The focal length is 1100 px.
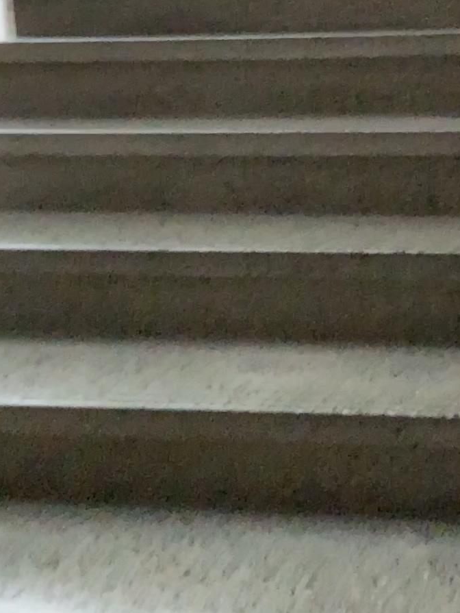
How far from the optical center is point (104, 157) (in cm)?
212

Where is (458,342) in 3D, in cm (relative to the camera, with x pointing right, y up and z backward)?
(36, -6, -172)

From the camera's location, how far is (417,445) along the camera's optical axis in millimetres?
1481

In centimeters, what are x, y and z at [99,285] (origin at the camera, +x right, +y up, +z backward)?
(-22, 3, -190)

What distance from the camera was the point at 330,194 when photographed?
202 cm

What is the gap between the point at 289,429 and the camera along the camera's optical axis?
59.4 inches

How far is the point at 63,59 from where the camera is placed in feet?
8.06

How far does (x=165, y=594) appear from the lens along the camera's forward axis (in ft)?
4.40

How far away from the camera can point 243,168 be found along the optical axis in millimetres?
2059

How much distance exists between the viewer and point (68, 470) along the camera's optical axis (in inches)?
63.5

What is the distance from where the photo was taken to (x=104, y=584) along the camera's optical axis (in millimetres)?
1370

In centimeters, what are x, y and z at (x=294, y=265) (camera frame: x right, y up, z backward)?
(11, 7, -182)
